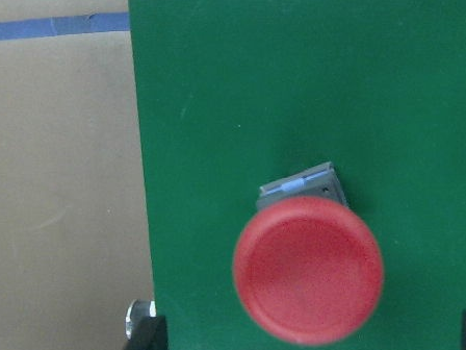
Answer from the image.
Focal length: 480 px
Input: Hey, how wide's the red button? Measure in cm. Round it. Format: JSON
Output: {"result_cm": 5}
